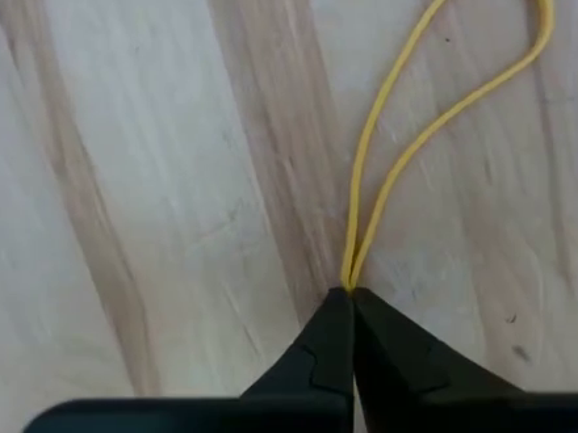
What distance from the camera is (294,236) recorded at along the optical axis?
0.102 metres

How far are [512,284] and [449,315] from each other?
0.018 metres

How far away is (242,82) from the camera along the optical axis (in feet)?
0.319

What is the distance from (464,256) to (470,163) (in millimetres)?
23

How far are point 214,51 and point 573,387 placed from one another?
0.123m

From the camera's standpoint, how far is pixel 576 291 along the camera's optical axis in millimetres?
103

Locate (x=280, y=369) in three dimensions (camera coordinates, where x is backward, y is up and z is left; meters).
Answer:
(-0.065, -0.024, 0.001)

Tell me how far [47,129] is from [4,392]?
67 mm

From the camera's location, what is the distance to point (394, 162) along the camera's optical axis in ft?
0.326

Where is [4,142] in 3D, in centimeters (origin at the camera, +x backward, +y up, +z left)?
(-10.0, 1.7, 6.5)

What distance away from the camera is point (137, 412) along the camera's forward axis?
3.5 centimetres

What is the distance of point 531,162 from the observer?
0.099m

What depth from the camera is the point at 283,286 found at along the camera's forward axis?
0.340 feet

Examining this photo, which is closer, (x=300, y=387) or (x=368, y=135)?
(x=300, y=387)

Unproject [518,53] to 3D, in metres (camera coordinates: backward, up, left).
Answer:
(-0.096, 0.038, -0.053)

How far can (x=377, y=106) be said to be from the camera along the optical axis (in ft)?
0.320

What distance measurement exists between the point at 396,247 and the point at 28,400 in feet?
0.329

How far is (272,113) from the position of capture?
0.322 ft

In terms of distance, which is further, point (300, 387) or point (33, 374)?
point (33, 374)

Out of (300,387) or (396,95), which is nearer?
(300,387)

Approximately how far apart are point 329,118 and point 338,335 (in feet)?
0.161
